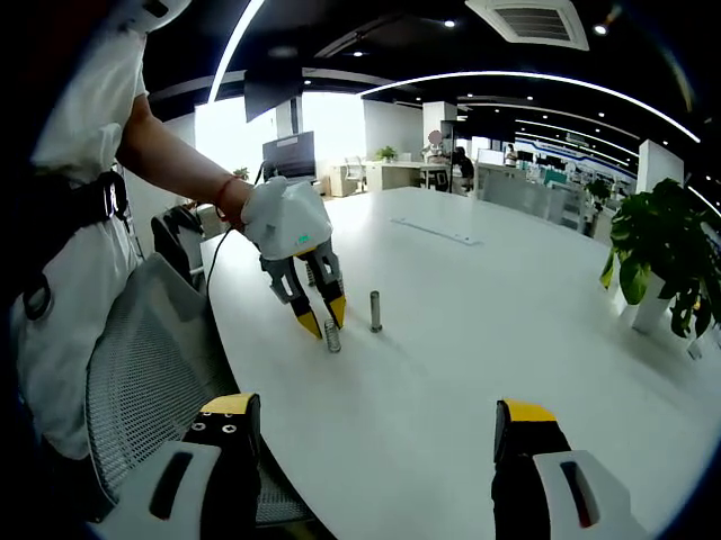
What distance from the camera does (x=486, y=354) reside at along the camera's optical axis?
0.272 metres

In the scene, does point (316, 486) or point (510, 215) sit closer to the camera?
point (316, 486)

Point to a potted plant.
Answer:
[664, 258]

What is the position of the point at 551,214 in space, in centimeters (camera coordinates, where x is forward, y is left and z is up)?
(83.5, -83.3, 34.3)

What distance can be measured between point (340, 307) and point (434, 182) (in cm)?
444.1

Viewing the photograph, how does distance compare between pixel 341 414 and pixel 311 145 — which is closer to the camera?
pixel 341 414

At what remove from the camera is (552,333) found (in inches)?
11.26

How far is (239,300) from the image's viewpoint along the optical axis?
0.396 m

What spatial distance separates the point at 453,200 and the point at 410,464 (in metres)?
1.085

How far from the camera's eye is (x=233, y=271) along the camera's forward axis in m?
0.497

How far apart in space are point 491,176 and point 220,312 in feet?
4.219

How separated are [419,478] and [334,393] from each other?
0.421 ft

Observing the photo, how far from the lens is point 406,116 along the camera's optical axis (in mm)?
4927

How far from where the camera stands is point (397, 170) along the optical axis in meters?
3.816

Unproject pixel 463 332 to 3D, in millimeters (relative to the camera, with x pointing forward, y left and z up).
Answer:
(310, -128, -61)

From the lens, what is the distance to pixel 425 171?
12.744 feet

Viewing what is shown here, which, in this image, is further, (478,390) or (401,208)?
(401,208)

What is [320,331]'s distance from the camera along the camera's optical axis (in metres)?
0.310
